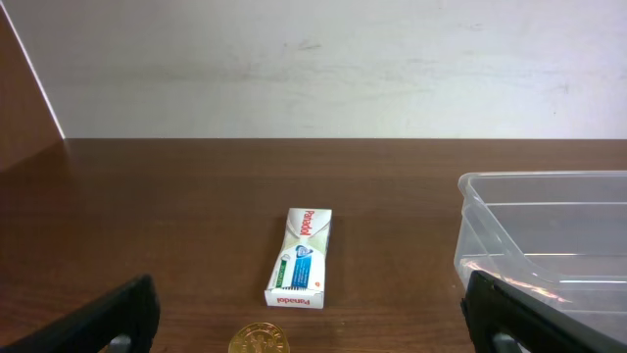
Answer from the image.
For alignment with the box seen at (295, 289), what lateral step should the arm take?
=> left by 0.6in
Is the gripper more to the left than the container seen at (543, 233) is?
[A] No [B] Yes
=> B
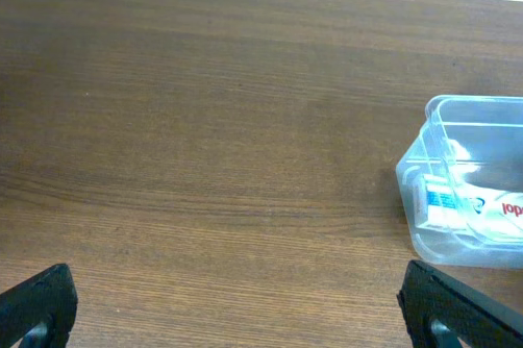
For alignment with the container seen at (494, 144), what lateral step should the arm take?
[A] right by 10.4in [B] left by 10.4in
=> A
